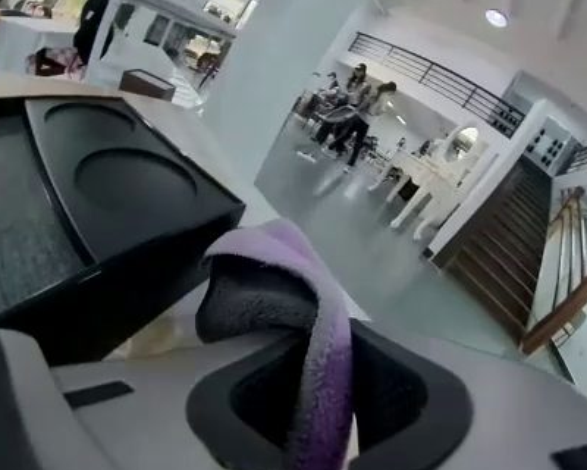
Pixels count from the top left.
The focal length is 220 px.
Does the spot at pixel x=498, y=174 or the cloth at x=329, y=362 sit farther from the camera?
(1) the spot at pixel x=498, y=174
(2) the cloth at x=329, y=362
1

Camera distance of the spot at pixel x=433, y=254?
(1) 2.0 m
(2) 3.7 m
1

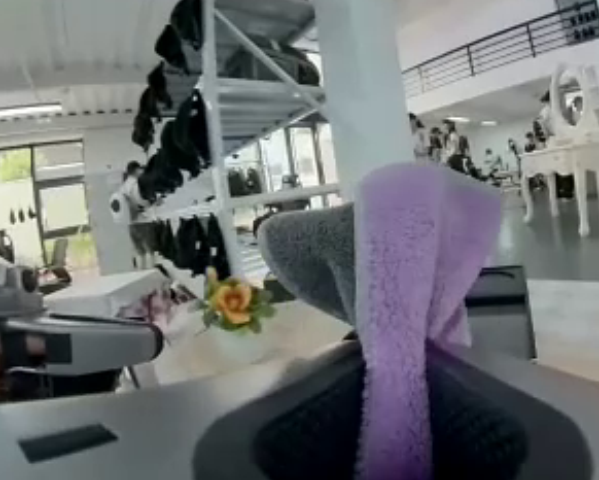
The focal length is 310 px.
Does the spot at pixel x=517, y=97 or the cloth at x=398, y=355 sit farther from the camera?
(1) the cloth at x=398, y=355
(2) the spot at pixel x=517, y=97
2

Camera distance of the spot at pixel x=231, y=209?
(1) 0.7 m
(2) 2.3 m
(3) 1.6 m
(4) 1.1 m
4

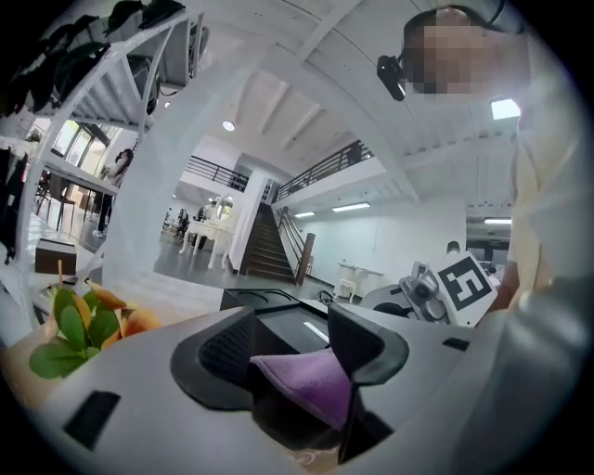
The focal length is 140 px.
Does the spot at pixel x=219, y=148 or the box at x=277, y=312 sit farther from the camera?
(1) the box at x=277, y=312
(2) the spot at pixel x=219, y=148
2

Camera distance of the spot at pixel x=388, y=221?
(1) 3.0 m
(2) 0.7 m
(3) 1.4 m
1

